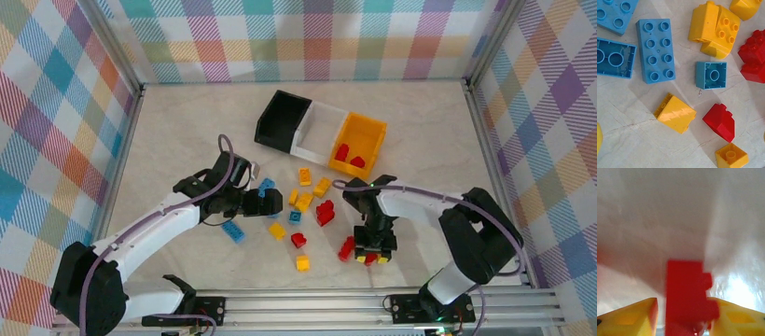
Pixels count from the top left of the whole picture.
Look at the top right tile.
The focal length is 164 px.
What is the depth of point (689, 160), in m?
0.214
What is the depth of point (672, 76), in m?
0.167
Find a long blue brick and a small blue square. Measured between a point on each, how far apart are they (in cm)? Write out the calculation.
Long blue brick: pixel (656, 49), depth ≈ 16.2 cm
Small blue square: pixel (710, 75), depth ≈ 18.9 cm
Difference across the image ≈ 6.5 cm
Depth difference = 18.9 − 16.2 = 2.7 cm
Total distance = √(difference across the image² + depth difference²) = √(6.5² + 2.7²) = 7.0 cm
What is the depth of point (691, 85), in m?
0.205
